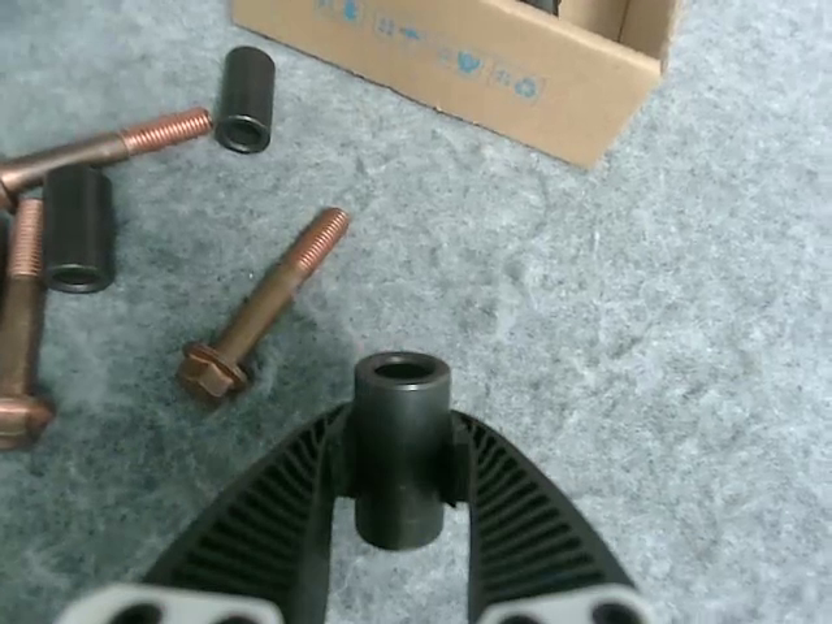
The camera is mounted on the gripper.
Q1. What width must the gripper clear to close on the sleeve, in centimetres? Roughly is fine. Number only.
A1. 2

Q2. What is the length of the sleeve at its widest or tallest, whichever is longer, in centimetres? Roughly is fine. Number only.
A2. 4

Q3. Find the depth of the sleeve. Report lengths in centimetres. Roughly is fine. Number only.
A3. 11

